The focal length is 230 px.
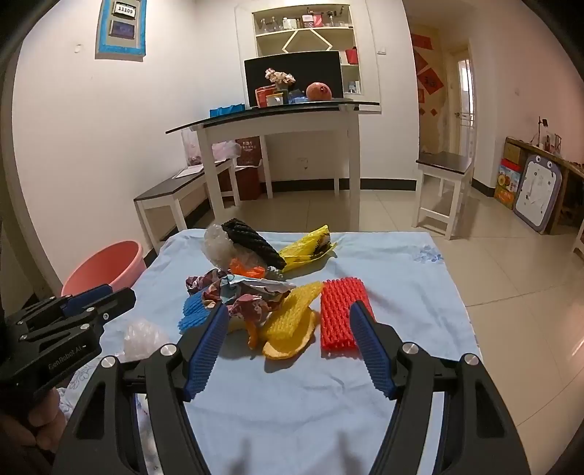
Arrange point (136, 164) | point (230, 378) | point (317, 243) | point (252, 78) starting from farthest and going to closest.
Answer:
point (252, 78), point (136, 164), point (317, 243), point (230, 378)

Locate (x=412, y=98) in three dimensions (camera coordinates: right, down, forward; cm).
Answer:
(108.5, -133.5, 146.3)

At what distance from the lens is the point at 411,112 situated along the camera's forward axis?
1.542m

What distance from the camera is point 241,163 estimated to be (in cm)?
185.1

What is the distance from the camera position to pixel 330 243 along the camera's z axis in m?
0.347

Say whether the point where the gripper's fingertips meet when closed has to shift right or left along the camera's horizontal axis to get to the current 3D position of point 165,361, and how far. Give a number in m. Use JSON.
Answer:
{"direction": "left", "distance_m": 0.047}

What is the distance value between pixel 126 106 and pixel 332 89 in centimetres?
139.2

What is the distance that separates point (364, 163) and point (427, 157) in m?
0.722

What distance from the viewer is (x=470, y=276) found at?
902 mm

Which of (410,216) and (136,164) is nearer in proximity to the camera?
(136,164)

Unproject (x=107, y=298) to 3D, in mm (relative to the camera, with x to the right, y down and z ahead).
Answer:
(-139, 38, 125)

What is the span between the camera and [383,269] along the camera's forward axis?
305 millimetres

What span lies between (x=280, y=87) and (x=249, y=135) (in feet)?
2.786

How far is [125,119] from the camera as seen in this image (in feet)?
2.805

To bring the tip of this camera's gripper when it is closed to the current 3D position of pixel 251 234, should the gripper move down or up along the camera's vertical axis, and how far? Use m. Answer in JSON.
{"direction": "up", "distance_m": 0.053}

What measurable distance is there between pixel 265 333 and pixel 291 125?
0.758m

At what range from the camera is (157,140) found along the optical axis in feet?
3.885

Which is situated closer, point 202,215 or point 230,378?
point 230,378

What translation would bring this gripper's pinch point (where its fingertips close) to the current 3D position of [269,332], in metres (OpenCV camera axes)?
(-0.022, 0.049, 0.086)

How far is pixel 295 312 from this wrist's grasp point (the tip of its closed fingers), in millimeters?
94

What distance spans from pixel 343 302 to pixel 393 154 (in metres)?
2.013

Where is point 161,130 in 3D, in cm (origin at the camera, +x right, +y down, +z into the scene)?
(-88.7, -80.6, 120.7)

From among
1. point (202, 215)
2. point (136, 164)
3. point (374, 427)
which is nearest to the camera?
point (374, 427)

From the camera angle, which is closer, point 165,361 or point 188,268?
point 165,361

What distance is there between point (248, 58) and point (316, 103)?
60.15 inches

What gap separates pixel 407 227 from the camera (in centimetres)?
138.1

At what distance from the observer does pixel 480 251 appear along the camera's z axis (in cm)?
105.1
